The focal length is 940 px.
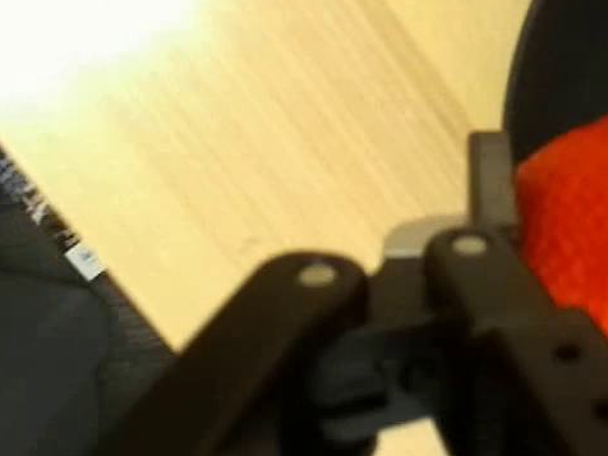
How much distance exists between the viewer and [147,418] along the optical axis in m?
0.096

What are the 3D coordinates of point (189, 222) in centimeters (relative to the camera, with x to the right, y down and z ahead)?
(-3.1, -0.2, 27.8)

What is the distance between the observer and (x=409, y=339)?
11.3 centimetres

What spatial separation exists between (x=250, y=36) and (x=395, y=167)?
0.168 feet

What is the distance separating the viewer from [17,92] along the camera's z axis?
0.937 ft

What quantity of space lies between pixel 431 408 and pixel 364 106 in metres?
0.139

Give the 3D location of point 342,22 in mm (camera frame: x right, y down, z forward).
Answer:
(10, -53, 241)

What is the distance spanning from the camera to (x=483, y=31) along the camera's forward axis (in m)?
0.228

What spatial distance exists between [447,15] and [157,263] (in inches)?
4.48

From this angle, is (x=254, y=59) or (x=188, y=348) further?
(x=254, y=59)

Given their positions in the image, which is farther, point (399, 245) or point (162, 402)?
point (399, 245)

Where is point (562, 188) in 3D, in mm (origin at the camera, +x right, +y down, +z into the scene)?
(41, -6, 145)

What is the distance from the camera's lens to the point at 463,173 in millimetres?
243

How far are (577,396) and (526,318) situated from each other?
0.014m

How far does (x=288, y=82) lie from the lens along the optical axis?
25.3 centimetres

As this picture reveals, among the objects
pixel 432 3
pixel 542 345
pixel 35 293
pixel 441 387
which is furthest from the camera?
pixel 35 293

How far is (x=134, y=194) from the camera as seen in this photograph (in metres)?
0.282

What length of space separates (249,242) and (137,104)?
0.049 m

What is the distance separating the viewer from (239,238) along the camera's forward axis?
274mm

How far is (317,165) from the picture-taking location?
0.845ft

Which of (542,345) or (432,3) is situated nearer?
(542,345)

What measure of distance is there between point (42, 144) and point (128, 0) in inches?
2.05

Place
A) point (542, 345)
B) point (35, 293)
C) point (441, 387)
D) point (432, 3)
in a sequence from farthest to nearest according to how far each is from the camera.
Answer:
point (35, 293) → point (432, 3) → point (441, 387) → point (542, 345)
